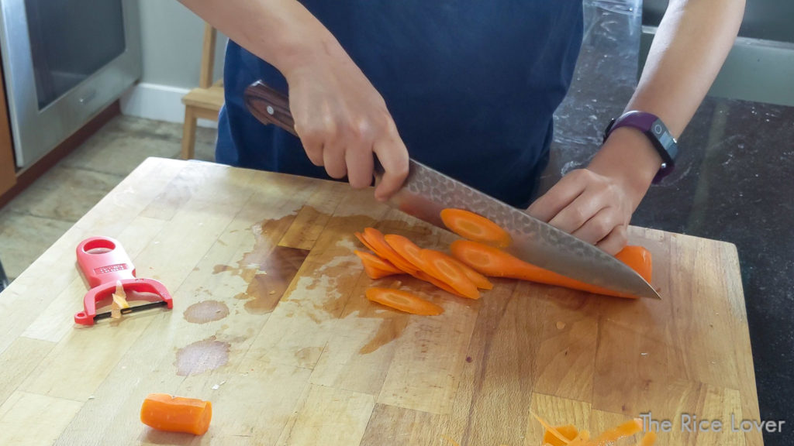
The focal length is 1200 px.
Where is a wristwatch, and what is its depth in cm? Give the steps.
Pixel: (652, 135)
Opposite edges: (623, 114), (674, 159)
Apparent size = √((674 − 623)² + (159 − 114)²) = 68 px
True size ≈ 5.3 cm
Depth = focal length × true size ÷ apparent size = 1200 × 5.3 ÷ 68 = 93.5 cm
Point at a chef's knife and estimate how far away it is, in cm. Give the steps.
Pixel: (460, 195)
Opposite edges: (244, 97), (657, 296)
Apparent size = √((657 − 244)² + (296 − 97)²) = 458 px
True size ≈ 33.0 cm
Depth = focal length × true size ÷ apparent size = 1200 × 33.0 ÷ 458 = 86.5 cm
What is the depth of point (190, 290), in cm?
85.5
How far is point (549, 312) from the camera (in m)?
0.860
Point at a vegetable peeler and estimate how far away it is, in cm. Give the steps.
Pixel: (106, 276)
Opposite edges: (77, 255), (169, 308)
Apparent size = √((169 − 77)² + (308 − 255)²) = 106 px
True size ≈ 7.5 cm
Depth = focal length × true size ÷ apparent size = 1200 × 7.5 ÷ 106 = 84.9 cm
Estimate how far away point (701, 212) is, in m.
0.987
